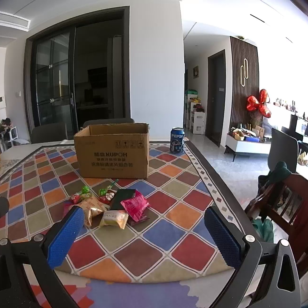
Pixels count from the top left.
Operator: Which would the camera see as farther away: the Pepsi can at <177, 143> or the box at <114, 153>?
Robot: the Pepsi can
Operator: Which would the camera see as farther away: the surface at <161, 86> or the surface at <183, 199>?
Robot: the surface at <161, 86>
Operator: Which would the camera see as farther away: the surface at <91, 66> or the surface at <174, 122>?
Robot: the surface at <91, 66>
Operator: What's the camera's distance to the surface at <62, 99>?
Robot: approximately 1.54 m
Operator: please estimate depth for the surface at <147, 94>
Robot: approximately 1.49 m
